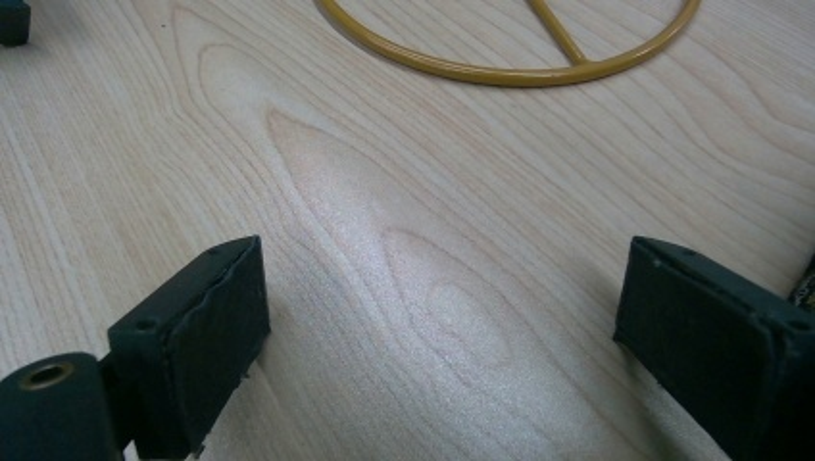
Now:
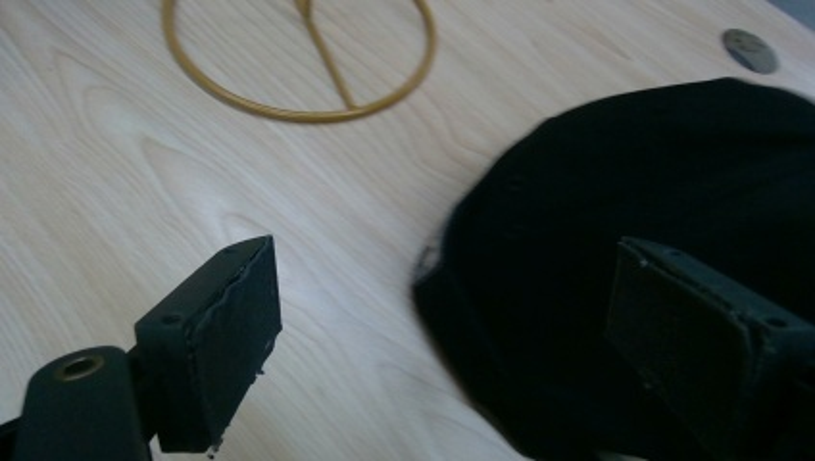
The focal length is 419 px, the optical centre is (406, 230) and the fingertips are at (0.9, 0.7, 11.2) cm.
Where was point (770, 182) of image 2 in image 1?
out of view
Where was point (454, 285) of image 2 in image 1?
out of view
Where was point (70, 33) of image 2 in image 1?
out of view
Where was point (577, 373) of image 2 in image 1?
out of view
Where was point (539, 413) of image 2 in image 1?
out of view
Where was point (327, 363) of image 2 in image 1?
out of view
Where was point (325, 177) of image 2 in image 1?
[551, 172]
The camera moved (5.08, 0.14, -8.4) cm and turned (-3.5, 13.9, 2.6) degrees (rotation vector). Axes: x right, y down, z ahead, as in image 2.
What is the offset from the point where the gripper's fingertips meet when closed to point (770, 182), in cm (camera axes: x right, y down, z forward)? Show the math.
In image 1: out of view, so can't triangulate
Estimated depth: about 16.2 cm
Right of the camera = (x - centre x) * depth / focal length = (770 - 406) * 16.2 / 419 = 14.1 cm
Down from the camera = (y - centre y) * depth / focal length = (182 - 230) * 16.2 / 419 = -1.9 cm
From the fingertips = (right, down, depth) - fingertips = (14.1, -1.9, 16.2) - (0.9, 0.7, 11.2) = (13.2, -2.6, 5.0) cm
Would closing now pinch that exact spot? no
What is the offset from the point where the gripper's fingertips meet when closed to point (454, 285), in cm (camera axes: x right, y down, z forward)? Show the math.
In image 1: out of view, so can't triangulate
Estimated depth: about 17.8 cm
Right of the camera = (x - centre x) * depth / focal length = (454 - 406) * 17.8 / 419 = 2.0 cm
Down from the camera = (y - centre y) * depth / focal length = (285 - 230) * 17.8 / 419 = 2.3 cm
From the fingertips = (right, down, depth) - fingertips = (2.0, 2.3, 17.8) - (0.9, 0.7, 11.2) = (1.1, 1.6, 6.6) cm
Would closing now pinch that exact spot? no
